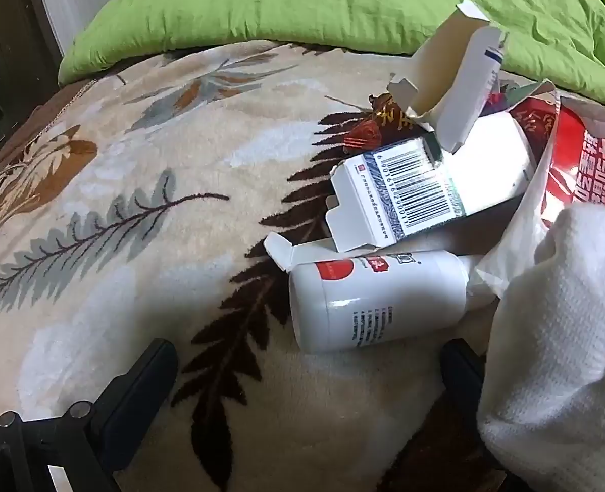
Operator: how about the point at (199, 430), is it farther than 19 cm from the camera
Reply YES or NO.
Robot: NO.
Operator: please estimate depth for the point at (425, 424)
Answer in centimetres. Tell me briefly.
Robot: 8.5 cm.
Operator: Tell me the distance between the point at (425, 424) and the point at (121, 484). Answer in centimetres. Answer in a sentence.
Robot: That's roughly 11.0 cm.
